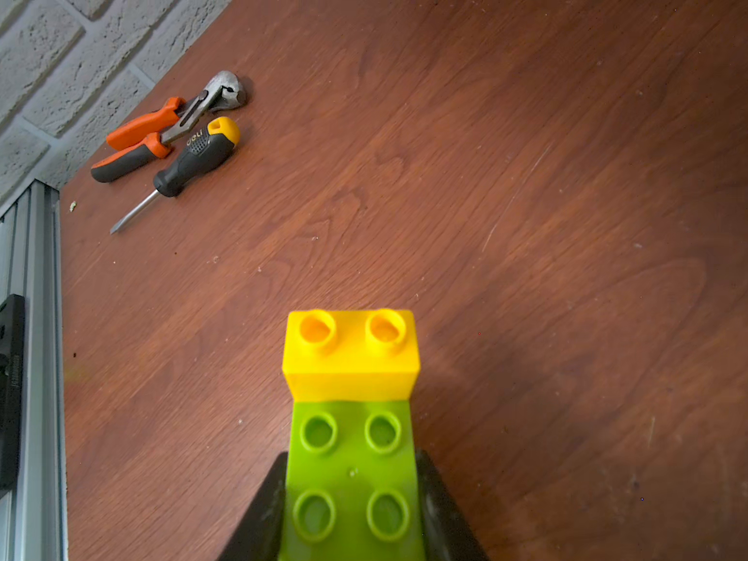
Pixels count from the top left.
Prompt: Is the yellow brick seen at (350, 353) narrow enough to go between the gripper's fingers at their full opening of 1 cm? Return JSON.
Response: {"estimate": false}

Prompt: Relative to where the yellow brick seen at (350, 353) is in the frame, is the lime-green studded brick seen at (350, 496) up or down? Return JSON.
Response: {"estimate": "down"}

